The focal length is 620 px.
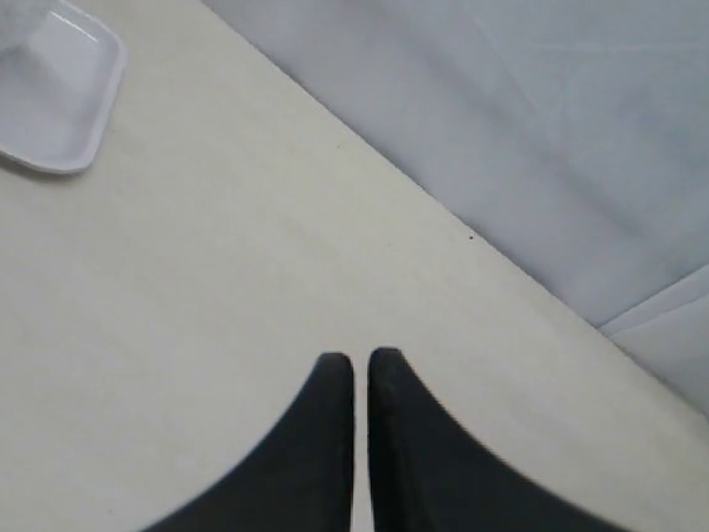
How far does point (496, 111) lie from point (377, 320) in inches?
11.92

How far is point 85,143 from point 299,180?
0.195m

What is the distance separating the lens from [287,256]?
1.482 feet

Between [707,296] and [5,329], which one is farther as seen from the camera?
[707,296]

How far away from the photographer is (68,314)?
0.304m

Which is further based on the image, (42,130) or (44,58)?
(44,58)

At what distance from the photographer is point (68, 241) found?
33.3 centimetres

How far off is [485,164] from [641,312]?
0.253 m

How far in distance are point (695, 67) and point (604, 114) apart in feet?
0.284

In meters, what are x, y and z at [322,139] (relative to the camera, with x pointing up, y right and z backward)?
(0.128, -0.032, -0.624)

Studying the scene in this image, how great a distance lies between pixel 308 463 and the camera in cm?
7.6

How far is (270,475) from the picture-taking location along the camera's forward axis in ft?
0.241

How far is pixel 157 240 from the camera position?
37.7 centimetres

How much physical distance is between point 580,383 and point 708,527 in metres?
0.168

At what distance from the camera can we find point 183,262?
1.243 ft

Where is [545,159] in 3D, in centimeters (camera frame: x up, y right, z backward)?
(11.4, 20.3, -66.9)

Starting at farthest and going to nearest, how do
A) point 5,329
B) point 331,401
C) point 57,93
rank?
point 57,93 > point 5,329 > point 331,401

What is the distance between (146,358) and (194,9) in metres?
0.444

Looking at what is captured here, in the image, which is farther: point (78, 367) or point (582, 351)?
point (582, 351)

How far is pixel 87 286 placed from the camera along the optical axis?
322 millimetres

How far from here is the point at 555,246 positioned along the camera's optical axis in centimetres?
71.4

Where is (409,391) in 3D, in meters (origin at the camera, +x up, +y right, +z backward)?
(-0.019, 0.008, -0.097)

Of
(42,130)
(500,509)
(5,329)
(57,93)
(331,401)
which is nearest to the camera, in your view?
(500,509)
